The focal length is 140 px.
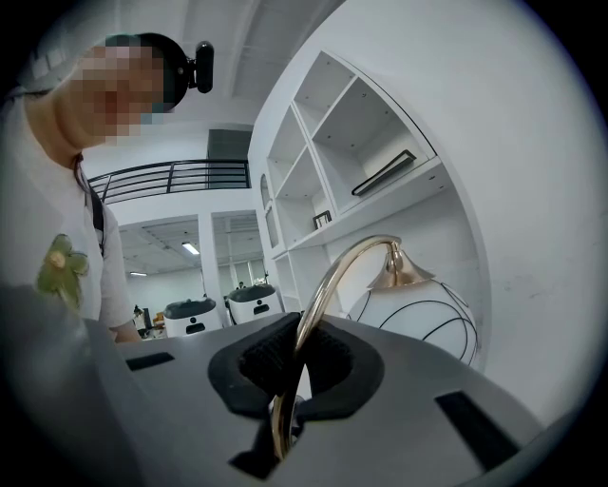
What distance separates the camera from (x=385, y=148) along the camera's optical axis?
45.0cm

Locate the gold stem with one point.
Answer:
[323,286]

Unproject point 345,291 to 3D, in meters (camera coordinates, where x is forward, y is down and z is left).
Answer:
(0.759, 0.285, -0.240)

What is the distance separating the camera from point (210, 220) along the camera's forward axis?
2090mm

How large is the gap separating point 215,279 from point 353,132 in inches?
90.87

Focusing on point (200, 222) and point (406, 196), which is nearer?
point (406, 196)

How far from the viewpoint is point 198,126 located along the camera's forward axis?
264.7cm

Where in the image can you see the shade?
(418, 320)

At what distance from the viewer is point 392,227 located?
0.495 metres

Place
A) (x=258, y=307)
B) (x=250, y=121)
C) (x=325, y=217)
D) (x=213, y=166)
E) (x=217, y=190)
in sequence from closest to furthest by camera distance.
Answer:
(x=325, y=217)
(x=258, y=307)
(x=217, y=190)
(x=213, y=166)
(x=250, y=121)

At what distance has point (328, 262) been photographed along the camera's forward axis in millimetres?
855

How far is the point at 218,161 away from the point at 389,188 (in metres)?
3.564

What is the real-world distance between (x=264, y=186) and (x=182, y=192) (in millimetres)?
2023

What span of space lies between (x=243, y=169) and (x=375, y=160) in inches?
123.44

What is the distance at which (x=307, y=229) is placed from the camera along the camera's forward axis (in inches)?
33.49

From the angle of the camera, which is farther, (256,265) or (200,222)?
(256,265)

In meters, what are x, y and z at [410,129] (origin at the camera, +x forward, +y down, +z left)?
(0.190, -0.210, -0.205)

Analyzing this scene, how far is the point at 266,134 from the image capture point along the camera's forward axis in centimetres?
159.0

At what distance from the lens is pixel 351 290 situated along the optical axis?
713mm
